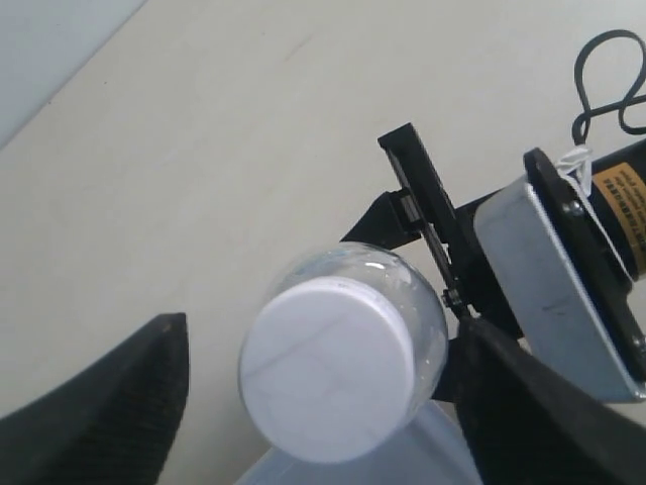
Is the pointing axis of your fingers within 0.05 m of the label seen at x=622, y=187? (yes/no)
No
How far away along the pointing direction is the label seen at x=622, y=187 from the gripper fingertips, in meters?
0.079
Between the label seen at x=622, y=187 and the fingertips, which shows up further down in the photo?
The fingertips
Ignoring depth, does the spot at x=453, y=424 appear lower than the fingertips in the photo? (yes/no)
Yes
